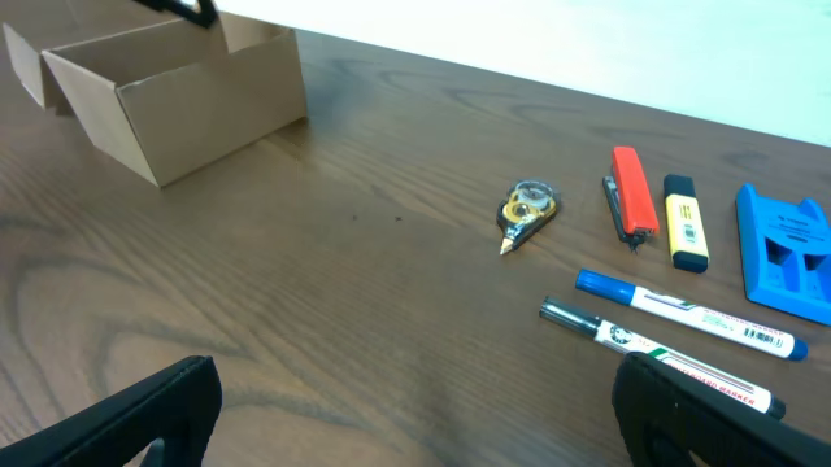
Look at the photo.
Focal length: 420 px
Which way should the gripper drift, right or left, to steer clear of the blue pack at [783, 227]?
(1) left
(2) right

1

To push the blue-capped whiteboard marker at [771, 341] toward the gripper, which side of it should your hand go on, left or right, as seen from the camera?
(1) left
(2) right

2

